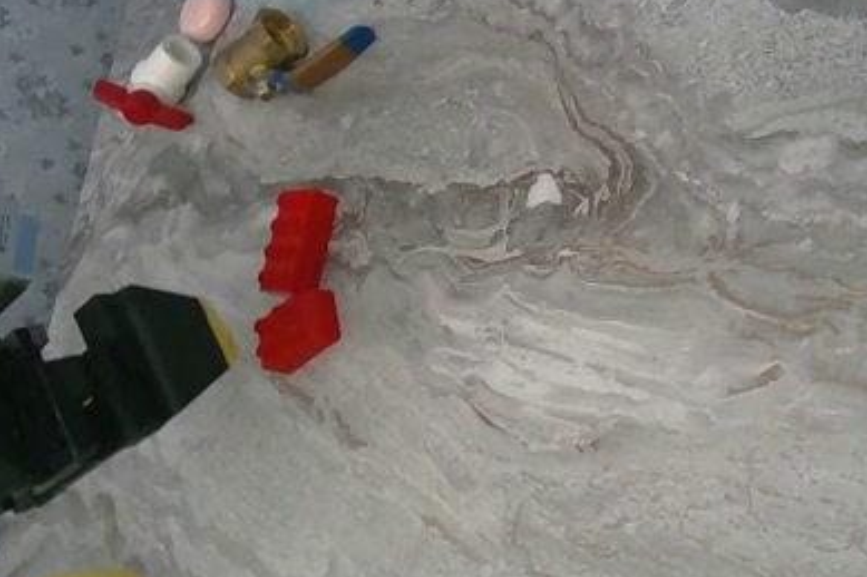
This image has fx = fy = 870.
1. Which side edge of the frame is the brass fitting at (x=275, y=41) closest to: right or left?
left
2. If a hook dragged the red lego at (x=299, y=330) horizontally until it reached the nearer side edge of the picture, would it move left or right?
left
3. Using screen coordinates where y increases downward, is the dy needed to move a cursor from the red lego at (x=299, y=330) to the brass fitting at (x=275, y=41) positive or negative?
negative
